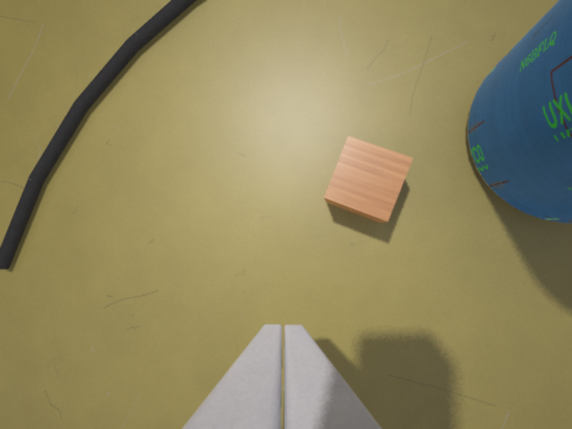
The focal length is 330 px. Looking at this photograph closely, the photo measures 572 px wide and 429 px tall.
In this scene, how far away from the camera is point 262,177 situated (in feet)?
0.499

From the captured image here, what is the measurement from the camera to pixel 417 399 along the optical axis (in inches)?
5.44

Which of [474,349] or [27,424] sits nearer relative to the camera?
[474,349]

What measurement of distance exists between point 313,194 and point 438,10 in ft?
0.312

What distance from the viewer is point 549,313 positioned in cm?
13.2

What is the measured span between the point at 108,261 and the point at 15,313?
58mm

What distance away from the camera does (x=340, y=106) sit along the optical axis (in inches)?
5.82

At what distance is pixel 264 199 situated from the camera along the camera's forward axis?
152 mm

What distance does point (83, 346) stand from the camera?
6.41 inches

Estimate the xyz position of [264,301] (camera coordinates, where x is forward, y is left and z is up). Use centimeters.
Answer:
(15.0, 1.0, -3.9)

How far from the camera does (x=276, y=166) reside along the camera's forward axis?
151 mm

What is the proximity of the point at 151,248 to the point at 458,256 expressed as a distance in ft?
0.450

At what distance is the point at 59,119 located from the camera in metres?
0.170

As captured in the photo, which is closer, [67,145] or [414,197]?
[414,197]

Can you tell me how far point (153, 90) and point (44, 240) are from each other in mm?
94

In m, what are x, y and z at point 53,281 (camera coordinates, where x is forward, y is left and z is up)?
(0.167, 0.117, -0.034)
